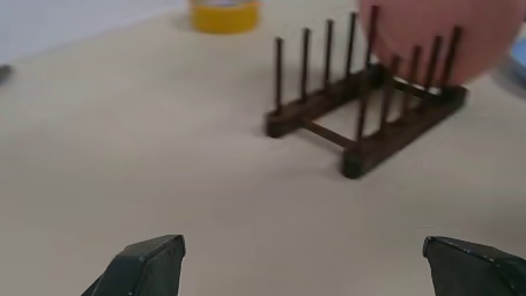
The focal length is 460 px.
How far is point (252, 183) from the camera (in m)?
0.38
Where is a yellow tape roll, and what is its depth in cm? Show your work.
Pixel: (223, 12)
Opposite edges: (190, 11), (259, 11)
Apparent size = 259 - 190 = 69 px
True size ~ 10.1 cm
Distance = focal length * true size / apparent size = 460 * 10.1 / 69 = 67.3 cm
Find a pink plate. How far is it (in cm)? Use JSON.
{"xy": [443, 1], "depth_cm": 40.7}
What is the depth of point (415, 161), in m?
0.41
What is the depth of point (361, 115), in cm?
36.9
